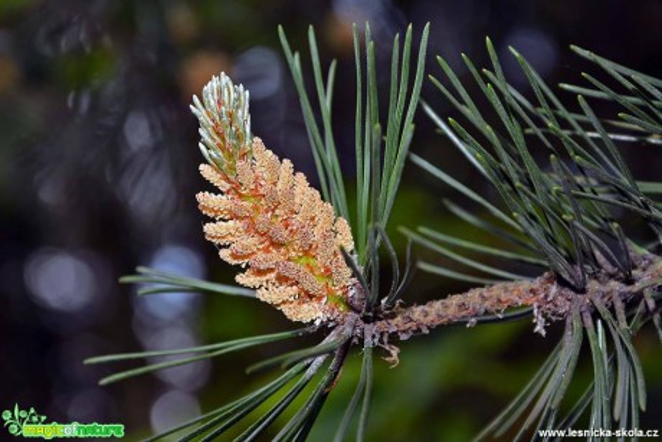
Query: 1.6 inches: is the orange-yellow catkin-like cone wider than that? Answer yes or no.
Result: no
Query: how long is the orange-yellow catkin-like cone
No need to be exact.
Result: 2 inches
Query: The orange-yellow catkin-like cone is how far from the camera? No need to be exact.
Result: 10 inches
